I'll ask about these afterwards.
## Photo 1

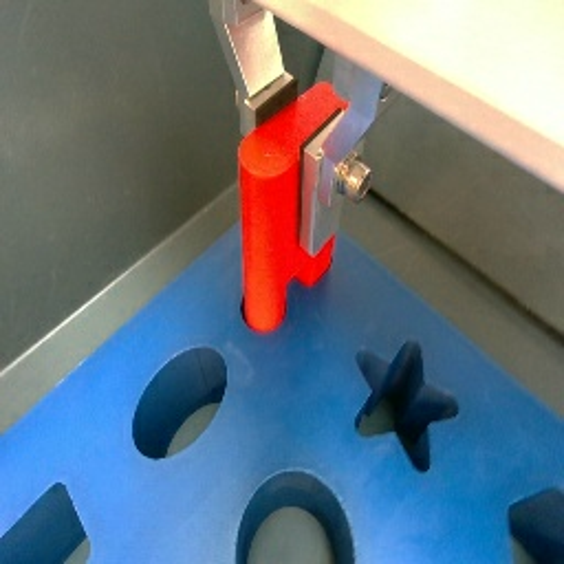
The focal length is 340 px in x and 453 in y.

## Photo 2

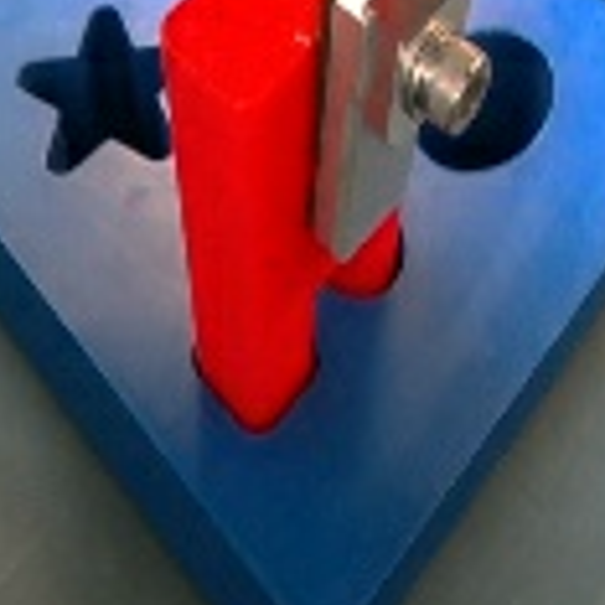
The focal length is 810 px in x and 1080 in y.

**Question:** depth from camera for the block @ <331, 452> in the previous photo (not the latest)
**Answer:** The block @ <331, 452> in the previous photo (not the latest) has a depth from the camera of 0.138 meters.

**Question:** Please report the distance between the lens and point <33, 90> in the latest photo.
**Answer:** The distance from the camera to point <33, 90> in the latest photo is 0.217 meters.

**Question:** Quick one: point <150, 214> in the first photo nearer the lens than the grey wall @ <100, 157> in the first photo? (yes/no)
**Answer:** No.

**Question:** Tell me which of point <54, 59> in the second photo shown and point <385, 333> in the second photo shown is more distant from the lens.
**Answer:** Comparing how far point <54, 59> in the second photo shown and point <385, 333> in the second photo shown are from the camera, the farther is point <54, 59> in the second photo shown.

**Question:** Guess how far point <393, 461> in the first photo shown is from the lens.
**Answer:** Measured from the camera, point <393, 461> in the first photo shown is 0.137 meters away.

